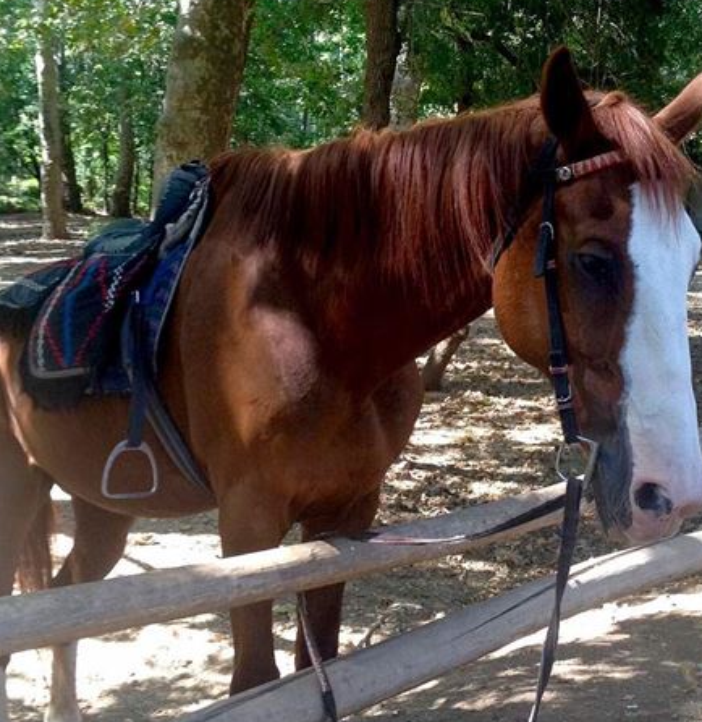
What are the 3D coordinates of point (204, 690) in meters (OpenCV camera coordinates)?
(-0.64, 1.44, 4.48)

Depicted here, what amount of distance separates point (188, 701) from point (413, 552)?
6.84 feet

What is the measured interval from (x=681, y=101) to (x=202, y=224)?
1.35m

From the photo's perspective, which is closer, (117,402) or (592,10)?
(117,402)

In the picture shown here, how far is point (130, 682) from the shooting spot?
4566 mm

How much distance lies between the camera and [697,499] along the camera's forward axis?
79.3 inches

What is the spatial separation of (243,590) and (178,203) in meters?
1.25

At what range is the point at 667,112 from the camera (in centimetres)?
252

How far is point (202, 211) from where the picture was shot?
2954 millimetres

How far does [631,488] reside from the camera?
6.72ft

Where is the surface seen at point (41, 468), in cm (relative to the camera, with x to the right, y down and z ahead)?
(-108, 38, 362)

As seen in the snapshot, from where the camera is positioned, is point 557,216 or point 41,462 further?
point 41,462

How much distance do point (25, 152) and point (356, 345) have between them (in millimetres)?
40022

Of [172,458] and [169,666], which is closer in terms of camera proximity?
[172,458]

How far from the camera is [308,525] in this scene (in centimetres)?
288

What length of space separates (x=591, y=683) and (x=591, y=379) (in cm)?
240

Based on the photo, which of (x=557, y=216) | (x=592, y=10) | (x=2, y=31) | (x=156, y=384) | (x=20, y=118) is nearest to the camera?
(x=557, y=216)

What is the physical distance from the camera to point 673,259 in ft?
6.95

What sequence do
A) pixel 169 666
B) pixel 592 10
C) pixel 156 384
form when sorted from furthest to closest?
pixel 592 10
pixel 169 666
pixel 156 384

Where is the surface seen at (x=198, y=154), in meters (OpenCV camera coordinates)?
(-1.09, -1.47, 7.33)

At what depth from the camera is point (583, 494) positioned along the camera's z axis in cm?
224

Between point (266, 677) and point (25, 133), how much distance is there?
128 ft

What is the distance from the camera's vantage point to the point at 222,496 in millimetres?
2693
